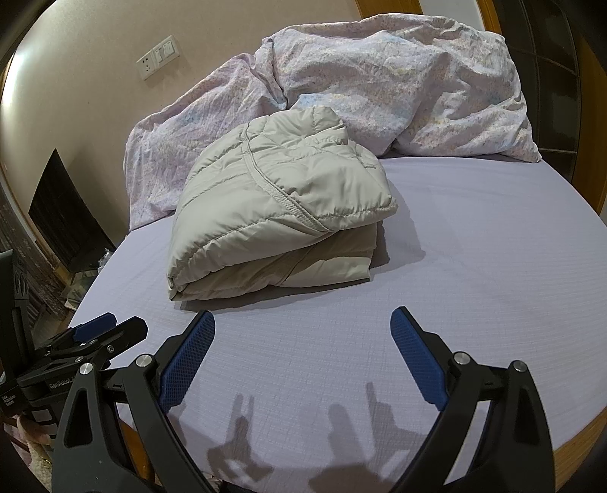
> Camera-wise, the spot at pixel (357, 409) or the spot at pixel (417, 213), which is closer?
Pretty sure it's the spot at pixel (357, 409).
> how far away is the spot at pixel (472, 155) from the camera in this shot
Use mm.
Looks like 360 mm.
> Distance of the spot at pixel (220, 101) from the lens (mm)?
It's 442 mm away.
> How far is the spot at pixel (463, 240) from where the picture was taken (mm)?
That's 235 mm.
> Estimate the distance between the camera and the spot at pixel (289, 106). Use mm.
I'd estimate 456 mm.
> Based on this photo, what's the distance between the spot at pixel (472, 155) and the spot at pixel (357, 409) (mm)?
I'd say 486 mm.
